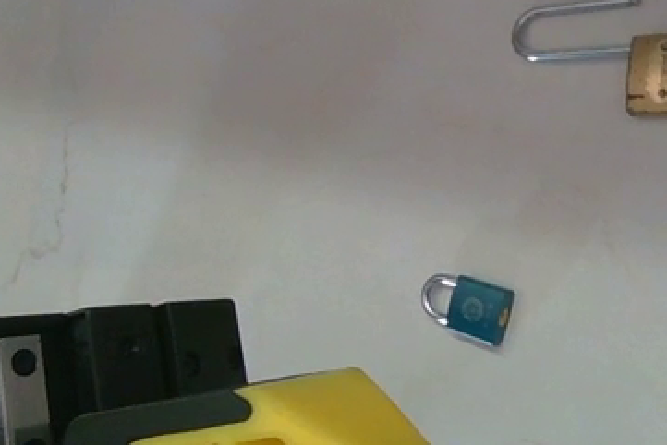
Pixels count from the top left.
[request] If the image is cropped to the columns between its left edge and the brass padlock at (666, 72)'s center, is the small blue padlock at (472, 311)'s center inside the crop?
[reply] yes
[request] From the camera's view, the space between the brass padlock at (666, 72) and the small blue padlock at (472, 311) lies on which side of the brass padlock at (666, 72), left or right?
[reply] left
